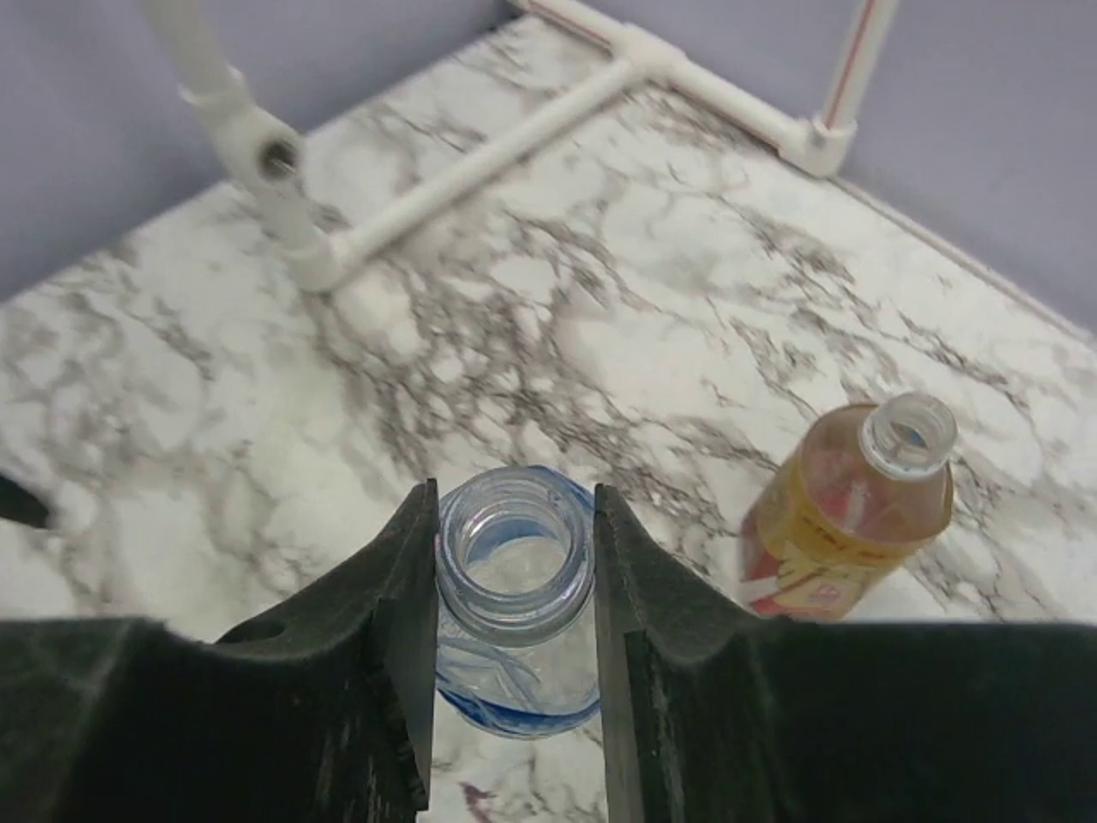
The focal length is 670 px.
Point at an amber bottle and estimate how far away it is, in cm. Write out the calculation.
Location: (849, 516)
Edge pixels: (797, 448), (898, 566)
Span in pixels = sqrt((898 - 797)^2 + (566 - 448)^2) = 155 px
Physical span: about 6.4 cm
Distance = focal length * physical span / span in pixels = 670 * 6.4 / 155 = 27.7 cm
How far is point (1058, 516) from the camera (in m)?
0.408
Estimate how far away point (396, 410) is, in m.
0.465
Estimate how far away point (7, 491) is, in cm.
13.3
